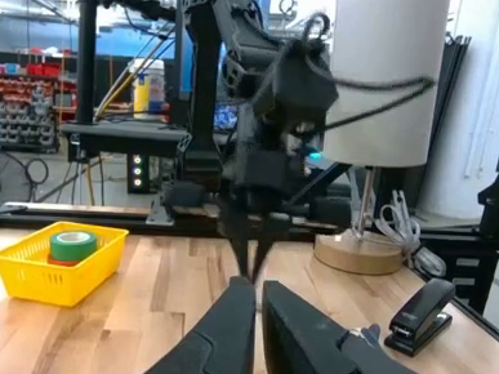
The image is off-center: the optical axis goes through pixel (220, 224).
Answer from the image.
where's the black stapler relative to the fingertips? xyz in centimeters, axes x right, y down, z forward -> (19.2, 8.3, 31.4)
